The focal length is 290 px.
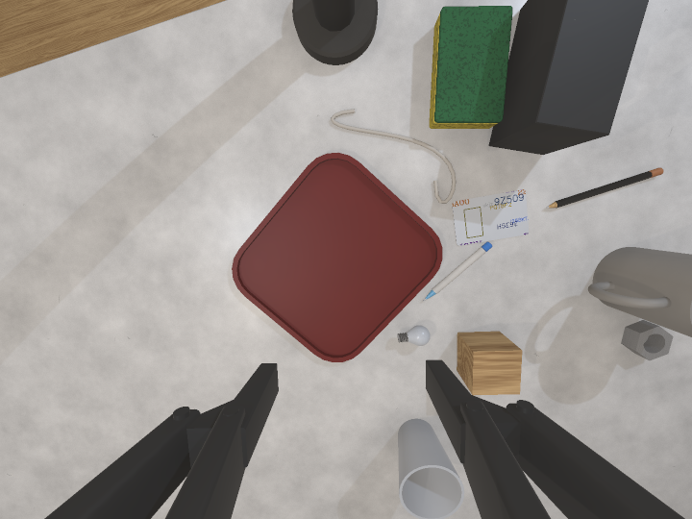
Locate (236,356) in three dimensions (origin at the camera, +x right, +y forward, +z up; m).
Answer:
(-0.146, 0.394, -0.129)

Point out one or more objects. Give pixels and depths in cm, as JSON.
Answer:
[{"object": "pen", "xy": [459, 269], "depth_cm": 35.7}, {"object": "card", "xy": [490, 217], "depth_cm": 35.3}, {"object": "cup", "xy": [426, 483], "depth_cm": 36.1}, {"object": "bulb", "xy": [415, 335], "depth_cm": 35.8}, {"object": "sponge", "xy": [470, 66], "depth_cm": 30.1}, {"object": "block", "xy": [488, 363], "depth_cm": 32.8}]

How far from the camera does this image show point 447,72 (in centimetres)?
30.3

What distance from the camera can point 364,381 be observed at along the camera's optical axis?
394 millimetres

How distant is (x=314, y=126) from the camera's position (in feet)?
1.130

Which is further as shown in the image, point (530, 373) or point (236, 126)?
point (530, 373)

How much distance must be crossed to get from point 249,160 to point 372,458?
42.9 cm

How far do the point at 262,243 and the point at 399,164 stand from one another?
191 mm

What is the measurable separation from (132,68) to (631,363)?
70.9cm

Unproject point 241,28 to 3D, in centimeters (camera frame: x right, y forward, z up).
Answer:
(-11.7, 33.0, 25.9)

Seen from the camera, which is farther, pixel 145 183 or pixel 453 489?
pixel 145 183

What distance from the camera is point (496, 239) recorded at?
358mm

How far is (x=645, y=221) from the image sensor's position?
1.144 ft

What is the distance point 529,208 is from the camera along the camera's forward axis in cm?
35.1

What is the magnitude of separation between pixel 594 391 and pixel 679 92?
1.195ft

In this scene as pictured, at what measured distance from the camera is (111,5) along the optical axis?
1.173 metres

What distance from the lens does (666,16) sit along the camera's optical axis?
315 mm

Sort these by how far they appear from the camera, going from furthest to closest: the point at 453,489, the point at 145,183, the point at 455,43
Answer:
the point at 145,183 > the point at 453,489 > the point at 455,43
